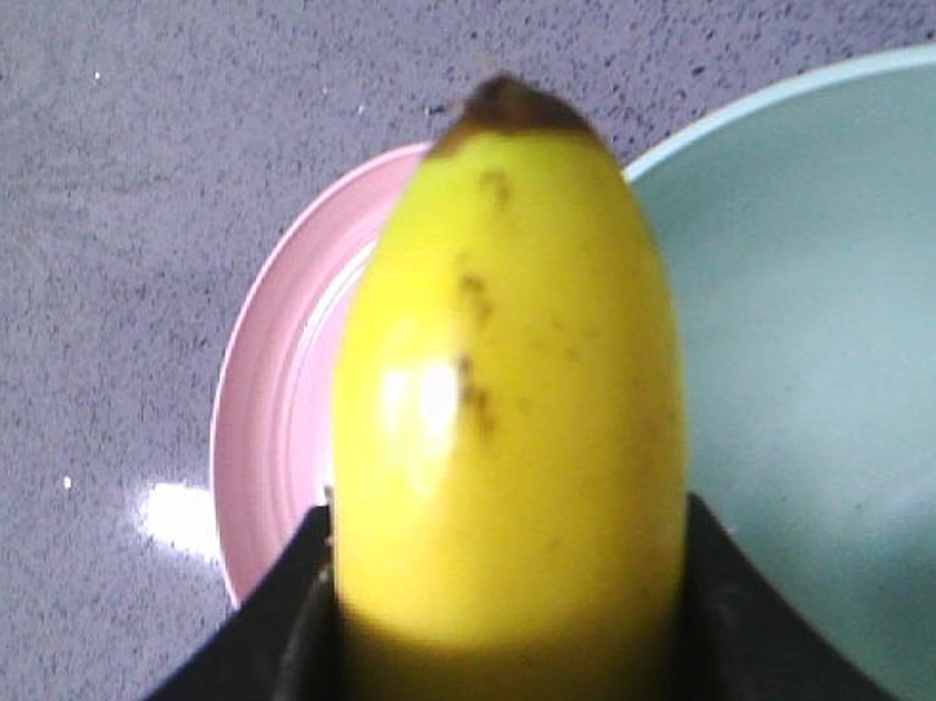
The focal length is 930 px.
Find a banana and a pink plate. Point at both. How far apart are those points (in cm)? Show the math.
Banana: at (509, 407), depth ≈ 7.8 cm
Pink plate: at (270, 447), depth ≈ 38.3 cm
Gap in the image plane ≈ 9.8 cm
Depth gap = 38.3 - 7.8 = 30.5 cm
Total distance = √(gap in the image plane² + depth gap²) = √(9.8² + 30.5²) = 32.0 cm
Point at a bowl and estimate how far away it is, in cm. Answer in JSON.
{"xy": [866, 222], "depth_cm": 19.6}
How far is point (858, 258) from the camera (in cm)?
20.5
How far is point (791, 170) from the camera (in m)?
0.19
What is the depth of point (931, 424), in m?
0.22
